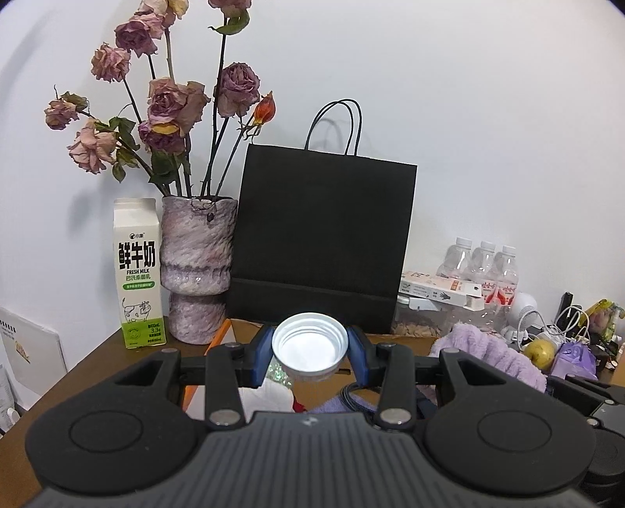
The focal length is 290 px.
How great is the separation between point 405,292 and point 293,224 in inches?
8.24

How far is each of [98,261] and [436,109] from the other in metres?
0.793

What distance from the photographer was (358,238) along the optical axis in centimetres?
41.7

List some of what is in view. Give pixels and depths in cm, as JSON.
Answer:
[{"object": "milk carton", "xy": [139, 274], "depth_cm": 38.3}, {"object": "white cap", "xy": [309, 349], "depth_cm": 14.0}]

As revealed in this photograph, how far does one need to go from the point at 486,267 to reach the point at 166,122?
0.612 meters

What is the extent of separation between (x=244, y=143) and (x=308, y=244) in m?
0.235

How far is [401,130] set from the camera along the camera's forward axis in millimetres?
491

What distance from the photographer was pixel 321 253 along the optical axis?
424 mm

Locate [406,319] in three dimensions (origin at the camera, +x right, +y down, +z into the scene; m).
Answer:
(0.161, 0.098, 0.465)

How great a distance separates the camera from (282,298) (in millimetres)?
434

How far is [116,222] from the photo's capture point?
0.353 m

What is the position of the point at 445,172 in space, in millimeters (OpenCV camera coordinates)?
(262, -171, 507)

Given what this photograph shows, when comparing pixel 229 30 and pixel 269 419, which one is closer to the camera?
pixel 269 419

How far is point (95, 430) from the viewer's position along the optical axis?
1.70 inches

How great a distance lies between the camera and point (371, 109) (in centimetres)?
48.2

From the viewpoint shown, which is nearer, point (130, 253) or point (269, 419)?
point (269, 419)

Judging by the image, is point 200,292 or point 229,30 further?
point 200,292

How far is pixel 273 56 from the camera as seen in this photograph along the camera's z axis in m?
0.457
